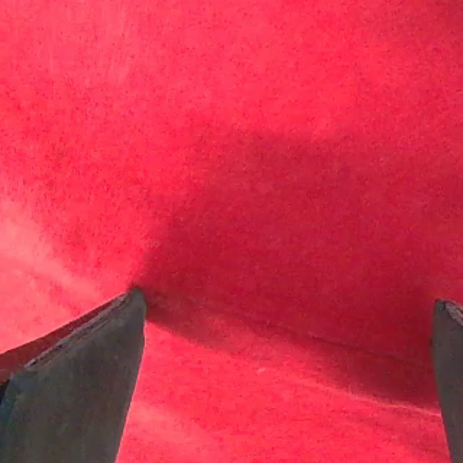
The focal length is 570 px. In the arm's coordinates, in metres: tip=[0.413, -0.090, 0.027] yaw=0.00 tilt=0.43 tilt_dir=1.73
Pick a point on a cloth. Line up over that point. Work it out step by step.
Cloth: at (326, 109)
Where the gripper would land: (291, 287)
Error right in the picture ~ 0.008 m
Error up in the picture ~ 0.050 m
Picture right, in the arm's axes = (cos(yaw), sin(yaw)) = (cos(0.00), sin(0.00)) = (1.000, 0.000)
Picture up, in the arm's axes = (-sin(yaw), cos(yaw)) = (0.000, 1.000)
Move = error right * picture right + error up * picture up = 0.008 * (1.000, 0.000) + 0.050 * (0.000, 1.000) = (0.008, 0.050) m
Goal = tip + move = (0.413, -0.090) + (0.008, 0.050) = (0.421, -0.040) m
Length of the move = sqrt(0.008**2 + 0.050**2) = 0.051 m
Lined up before moving (within 0.02 m)? 0.051 >= 0.02, so no
